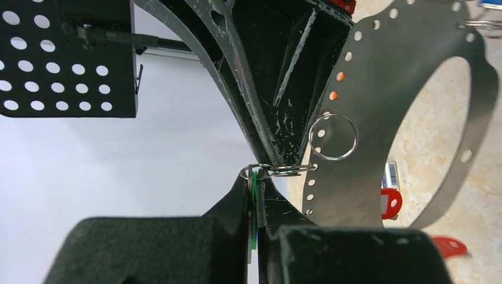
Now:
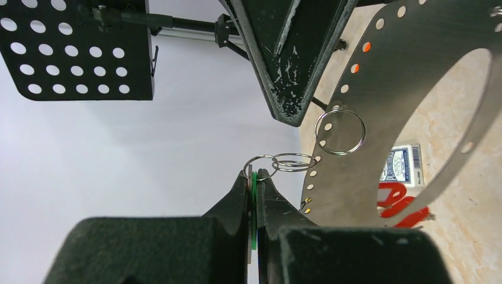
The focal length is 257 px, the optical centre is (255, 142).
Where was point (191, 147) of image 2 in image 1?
[174, 165]
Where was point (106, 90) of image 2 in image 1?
[88, 107]
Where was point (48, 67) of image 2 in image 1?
[27, 84]
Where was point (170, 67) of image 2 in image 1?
[154, 85]
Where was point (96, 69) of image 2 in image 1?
[78, 86]
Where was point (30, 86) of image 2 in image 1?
[6, 103]
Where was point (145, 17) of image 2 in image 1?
[130, 37]
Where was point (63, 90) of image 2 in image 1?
[41, 107]
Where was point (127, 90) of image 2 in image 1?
[109, 108]
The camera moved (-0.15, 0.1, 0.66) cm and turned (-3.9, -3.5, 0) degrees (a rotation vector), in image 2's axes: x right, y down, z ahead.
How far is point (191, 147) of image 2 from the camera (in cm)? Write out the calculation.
Same point in image 1: (174, 165)
Lens distortion: small
With the camera's turn undone = (174, 165) rotated by (3.9, 3.5, 0) degrees = (191, 147)
Disparity in x = 191 − 191 = 0 px, too small to triangulate
Depth by eye ≈ 77.8 cm
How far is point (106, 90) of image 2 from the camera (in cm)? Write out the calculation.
Same point in image 1: (88, 107)
Lens distortion: small
With the camera's turn undone = (88, 107) rotated by (3.9, 3.5, 0) degrees = (108, 91)
Disparity in x = 108 − 106 = 2 px, too small to triangulate
Depth by eye ≈ 58.7 cm
